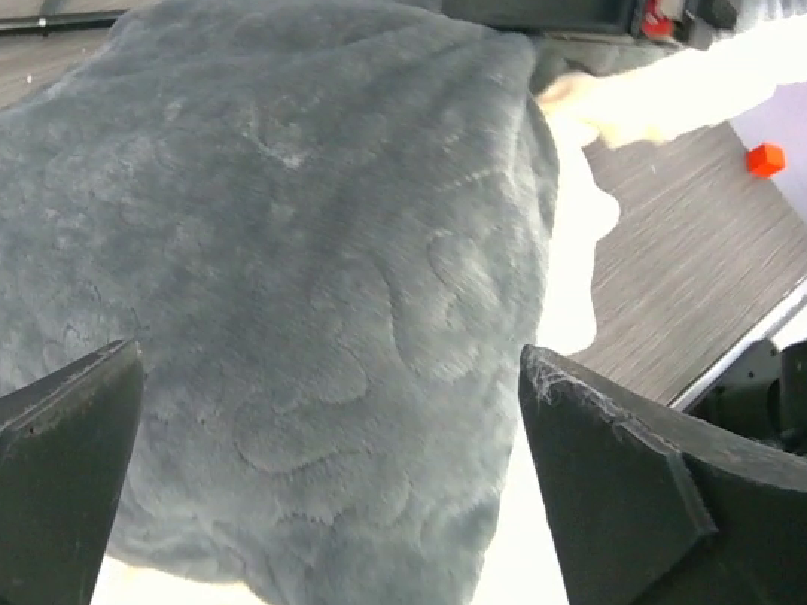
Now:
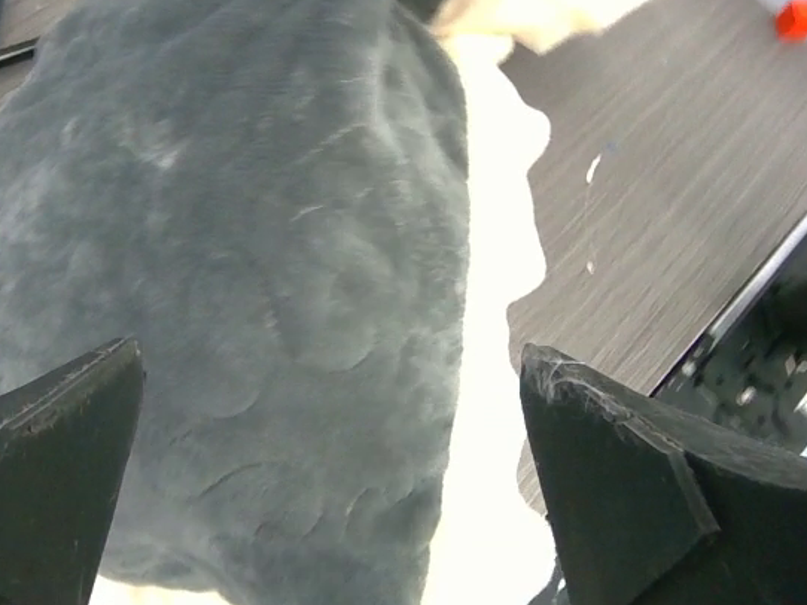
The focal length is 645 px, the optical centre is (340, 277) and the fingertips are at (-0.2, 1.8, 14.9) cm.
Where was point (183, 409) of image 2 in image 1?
[294, 387]
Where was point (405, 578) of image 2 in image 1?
[463, 581]
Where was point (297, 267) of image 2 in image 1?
[425, 281]
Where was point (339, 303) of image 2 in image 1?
[454, 321]
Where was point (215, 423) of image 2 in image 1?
[321, 407]
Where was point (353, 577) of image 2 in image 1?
[418, 573]
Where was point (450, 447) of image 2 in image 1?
[513, 470]
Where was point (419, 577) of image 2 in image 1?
[473, 582]
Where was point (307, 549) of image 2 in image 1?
[383, 539]
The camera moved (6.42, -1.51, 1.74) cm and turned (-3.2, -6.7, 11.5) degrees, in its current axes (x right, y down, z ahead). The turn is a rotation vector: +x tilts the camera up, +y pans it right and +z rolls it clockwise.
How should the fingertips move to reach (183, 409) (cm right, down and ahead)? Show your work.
Same point in image 1: (294, 387)
Lens distortion: small
Without the rotation = (294, 387) rotated by (3.2, 6.7, -11.5) degrees = (388, 350)
Parallax in x = 388 − 183 = 205 px
Pixels from centre = 388 − 340 = 48 px
Depth = (focal length × move right − pixels from centre × move ahead) / parallax = (645 × 6.42 − 48 × 1.74) / 205 = (4140.9 − 83.52) / 205 = 4057.38 / 205 = 19.8 cm
Right of the camera = (x − centre x) × depth / focal length = (183 − 340) × 19.8 / 645 = -4.8 cm
Down from the camera = (y − centre y) × depth / focal length = (409 − 277) × 19.8 / 645 = 4.1 cm
Offset = (right, down, depth) − fingertips = (-4.8, 4.1, 19.8) − (-0.2, 1.8, 14.9) = (-4.6, 2.3, 4.9) cm
Is that point where the fingertips would close? no
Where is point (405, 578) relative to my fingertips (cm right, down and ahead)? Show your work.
Same point in image 1: (463, 581)
Lens distortion: small
Without the rotation = (463, 581) rotated by (3.2, 6.7, -11.5) degrees = (595, 510)
Parallax in x = 595 − 405 = 190 px
Pixels from centre = 595 − 340 = 255 px
Depth = (focal length × move right − pixels from centre × move ahead) / parallax = (645 × 6.42 − 255 × 1.74) / 190 = (4140.9 − 443.7) / 190 = 3697.2 / 190 = 19.5 cm
Right of the camera = (x − centre x) × depth / focal length = (405 − 340) × 19.5 / 645 = 2.0 cm
Down from the camera = (y − centre y) × depth / focal length = (578 − 277) × 19.5 / 645 = 9.1 cm
Offset = (right, down, depth) − fingertips = (2.0, 9.1, 19.5) − (-0.2, 1.8, 14.9) = (2.2, 7.3, 4.6) cm
Is that point where the fingertips would close? no
